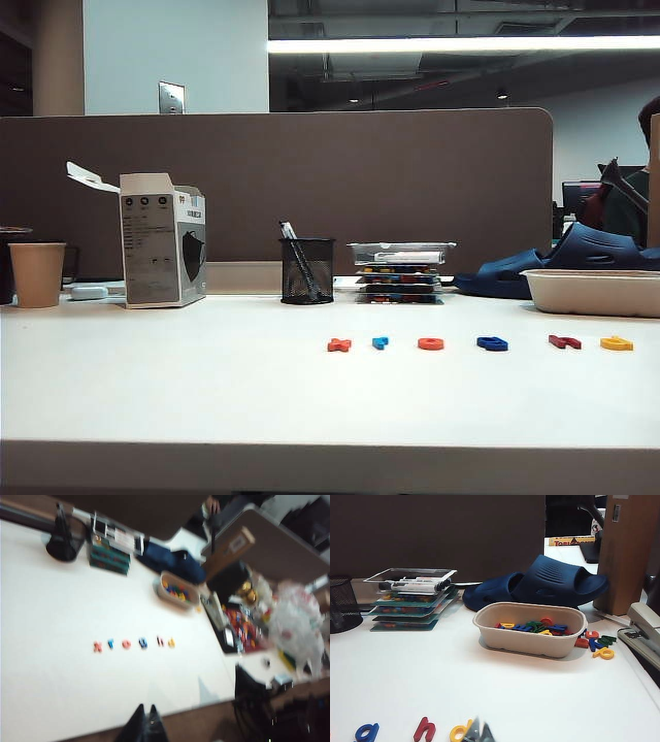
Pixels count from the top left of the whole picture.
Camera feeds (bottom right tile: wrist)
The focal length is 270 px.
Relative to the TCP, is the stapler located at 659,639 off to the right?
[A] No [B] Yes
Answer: B
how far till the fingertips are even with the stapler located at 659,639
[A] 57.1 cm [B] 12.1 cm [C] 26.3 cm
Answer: C
